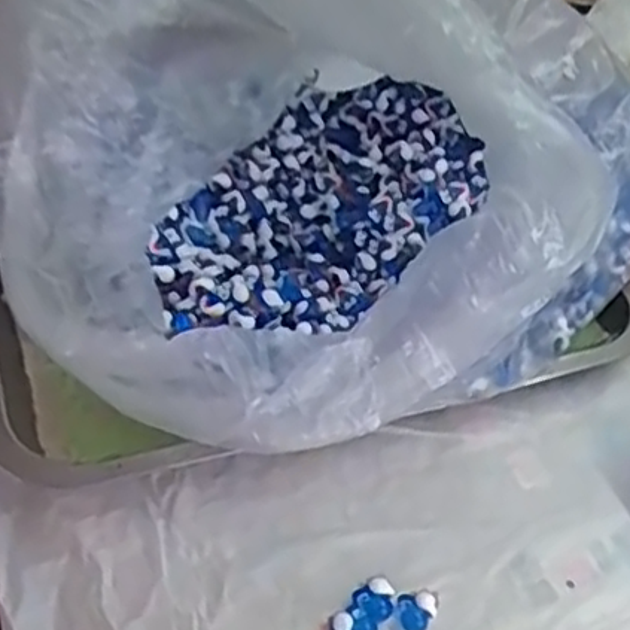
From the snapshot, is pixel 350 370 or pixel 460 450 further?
pixel 460 450

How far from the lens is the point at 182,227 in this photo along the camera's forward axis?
0.487m

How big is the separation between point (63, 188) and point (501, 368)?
0.225m

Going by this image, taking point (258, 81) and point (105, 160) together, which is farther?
point (258, 81)

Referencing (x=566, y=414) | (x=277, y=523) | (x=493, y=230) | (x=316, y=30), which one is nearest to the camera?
(x=493, y=230)

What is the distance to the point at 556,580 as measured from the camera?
0.390 meters

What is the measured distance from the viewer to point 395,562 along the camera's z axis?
15.40 inches

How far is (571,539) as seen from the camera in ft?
1.324

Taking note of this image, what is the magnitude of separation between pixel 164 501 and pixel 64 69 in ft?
0.705

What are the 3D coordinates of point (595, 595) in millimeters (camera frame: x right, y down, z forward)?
(126, 125, 383)

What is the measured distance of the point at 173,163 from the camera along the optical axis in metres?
0.483

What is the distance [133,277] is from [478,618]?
0.231 metres

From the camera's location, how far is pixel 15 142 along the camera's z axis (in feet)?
1.493

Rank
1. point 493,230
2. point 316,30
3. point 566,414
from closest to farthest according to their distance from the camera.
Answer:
point 493,230 → point 566,414 → point 316,30

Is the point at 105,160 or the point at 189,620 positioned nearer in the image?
the point at 189,620

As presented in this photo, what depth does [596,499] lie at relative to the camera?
1.379ft

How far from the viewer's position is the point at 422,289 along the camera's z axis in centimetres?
37.8

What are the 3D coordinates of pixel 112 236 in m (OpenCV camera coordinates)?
(-0.095, -0.036, 0.450)

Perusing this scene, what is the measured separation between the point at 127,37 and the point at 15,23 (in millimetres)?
55

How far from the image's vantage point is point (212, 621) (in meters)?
0.373

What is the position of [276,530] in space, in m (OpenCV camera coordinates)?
(-0.018, 0.098, 0.404)

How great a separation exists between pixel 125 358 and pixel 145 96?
15.0cm

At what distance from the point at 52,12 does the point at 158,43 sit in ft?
0.169
